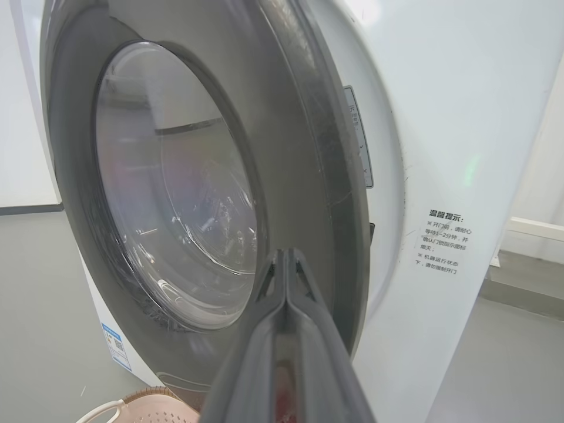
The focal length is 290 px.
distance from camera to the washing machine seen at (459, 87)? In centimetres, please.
18.5
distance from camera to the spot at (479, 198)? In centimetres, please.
19.5
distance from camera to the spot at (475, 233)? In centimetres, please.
20.0
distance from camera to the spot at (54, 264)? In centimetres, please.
102.6
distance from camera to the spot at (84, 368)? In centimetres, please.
61.9
